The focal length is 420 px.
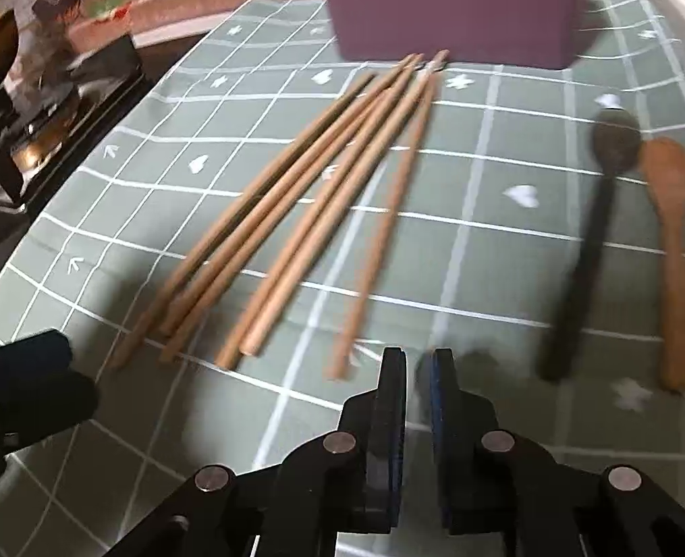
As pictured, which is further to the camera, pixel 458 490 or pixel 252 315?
pixel 252 315

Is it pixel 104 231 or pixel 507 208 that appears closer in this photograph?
pixel 507 208

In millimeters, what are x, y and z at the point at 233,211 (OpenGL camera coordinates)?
(-58, 34, -211)

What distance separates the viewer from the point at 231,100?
291mm

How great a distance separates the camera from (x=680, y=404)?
107 millimetres

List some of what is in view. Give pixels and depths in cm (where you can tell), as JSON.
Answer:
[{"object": "wooden spoon", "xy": [672, 232], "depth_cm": 14.2}, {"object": "dark spoon", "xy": [594, 232], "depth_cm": 15.9}, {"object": "gas stove", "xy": [15, 138]}]

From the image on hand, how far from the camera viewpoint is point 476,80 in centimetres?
24.0

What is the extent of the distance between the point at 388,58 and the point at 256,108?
10.4cm

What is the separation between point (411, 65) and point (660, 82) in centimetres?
17.6

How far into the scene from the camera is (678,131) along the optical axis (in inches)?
6.73

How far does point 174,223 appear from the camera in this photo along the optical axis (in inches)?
8.85

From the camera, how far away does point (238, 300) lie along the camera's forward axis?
0.183m

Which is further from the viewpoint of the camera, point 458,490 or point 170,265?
point 170,265

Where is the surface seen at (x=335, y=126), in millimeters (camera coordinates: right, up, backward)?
(-6, 88, -233)

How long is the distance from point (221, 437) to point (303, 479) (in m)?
0.087

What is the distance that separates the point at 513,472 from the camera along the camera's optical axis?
6.8 centimetres

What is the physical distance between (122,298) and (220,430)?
0.323 ft

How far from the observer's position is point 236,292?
0.607 feet
